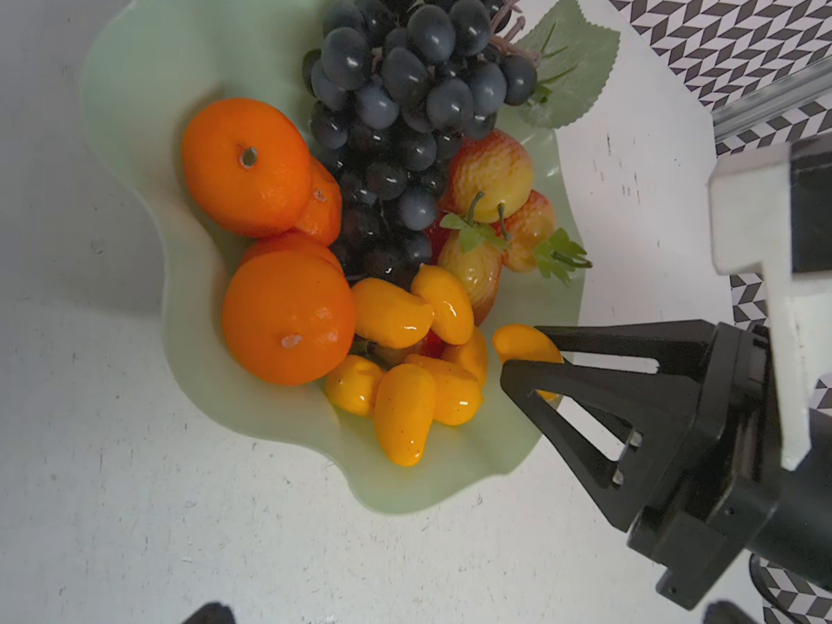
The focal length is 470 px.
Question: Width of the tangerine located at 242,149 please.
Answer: Around 40 mm across.

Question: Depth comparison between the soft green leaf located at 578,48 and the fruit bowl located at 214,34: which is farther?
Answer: The soft green leaf, it's more distant.

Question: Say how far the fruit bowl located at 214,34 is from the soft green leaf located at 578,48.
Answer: The distance is about 153 mm.

